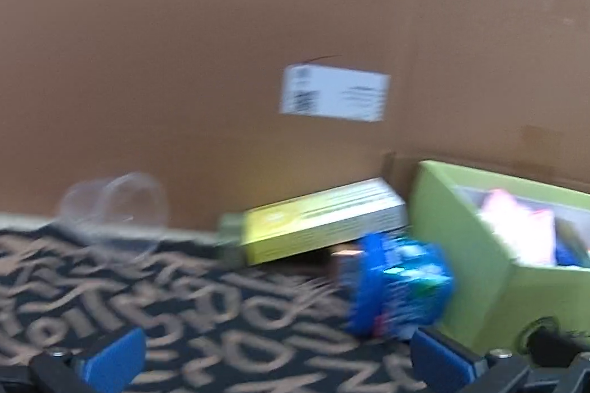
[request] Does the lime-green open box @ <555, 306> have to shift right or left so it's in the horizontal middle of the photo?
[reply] Left
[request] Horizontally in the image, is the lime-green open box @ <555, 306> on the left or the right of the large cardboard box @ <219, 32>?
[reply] Right
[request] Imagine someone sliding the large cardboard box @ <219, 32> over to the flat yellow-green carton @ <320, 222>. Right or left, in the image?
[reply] Right
